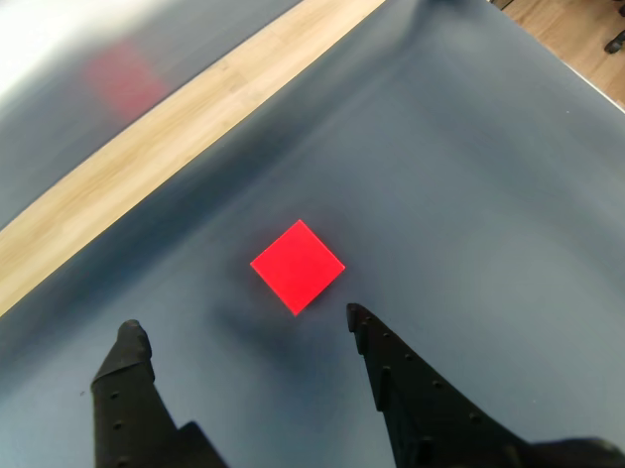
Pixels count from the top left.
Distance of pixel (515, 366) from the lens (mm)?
Roughly 149 mm
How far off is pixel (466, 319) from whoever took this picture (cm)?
Roughly 15.2 cm
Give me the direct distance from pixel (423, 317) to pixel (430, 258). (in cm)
Roughly 3.7 cm
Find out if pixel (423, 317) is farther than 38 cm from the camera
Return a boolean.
False
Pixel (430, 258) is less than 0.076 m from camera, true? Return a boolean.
False
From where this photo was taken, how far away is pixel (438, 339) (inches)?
Roughly 5.9 in
